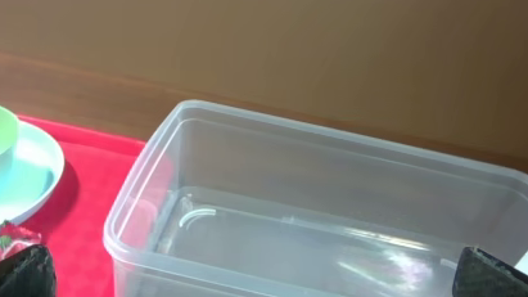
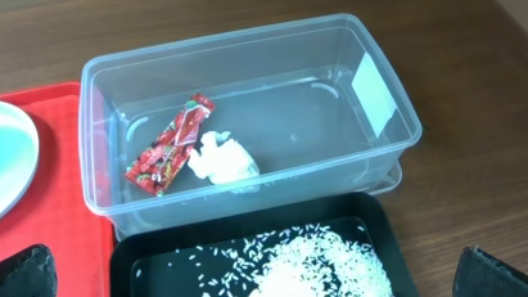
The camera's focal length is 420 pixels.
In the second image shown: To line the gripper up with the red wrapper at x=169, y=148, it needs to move 99 mm left.
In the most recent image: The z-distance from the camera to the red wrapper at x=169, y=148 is 473 mm.
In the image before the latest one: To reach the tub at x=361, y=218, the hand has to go right.
